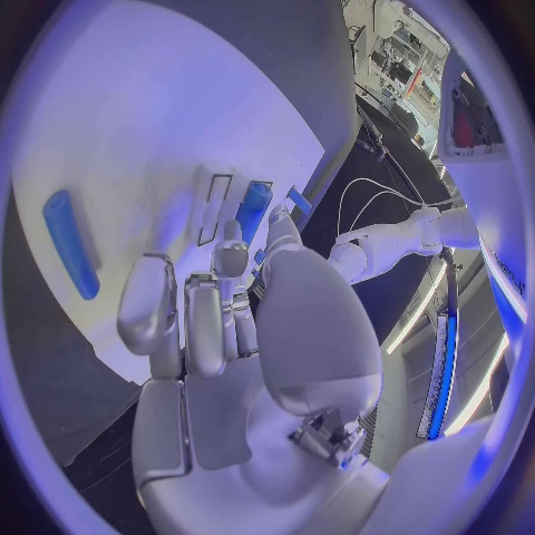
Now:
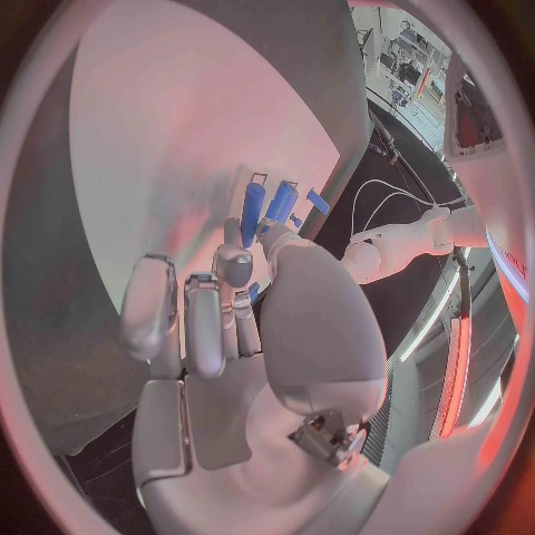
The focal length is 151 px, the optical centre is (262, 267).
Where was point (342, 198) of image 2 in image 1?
[328, 197]
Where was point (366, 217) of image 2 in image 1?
[352, 217]
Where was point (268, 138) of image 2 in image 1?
[233, 132]
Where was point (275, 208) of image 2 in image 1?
[246, 211]
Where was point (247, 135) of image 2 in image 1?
[206, 130]
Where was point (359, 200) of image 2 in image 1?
[345, 199]
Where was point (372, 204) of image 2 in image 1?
[359, 203]
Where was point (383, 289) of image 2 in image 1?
[369, 287]
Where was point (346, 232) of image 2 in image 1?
[330, 232]
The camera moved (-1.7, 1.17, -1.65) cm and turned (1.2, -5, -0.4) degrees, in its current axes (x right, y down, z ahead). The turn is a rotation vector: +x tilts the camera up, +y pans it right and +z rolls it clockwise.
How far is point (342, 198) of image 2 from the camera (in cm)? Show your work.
Same point in image 1: (328, 197)
Lens distortion: too large to triangulate
Depth by eye ≈ 62.6 cm
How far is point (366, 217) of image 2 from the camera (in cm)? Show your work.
Same point in image 1: (352, 217)
Lens distortion: too large to triangulate
Depth by eye ≈ 59.1 cm
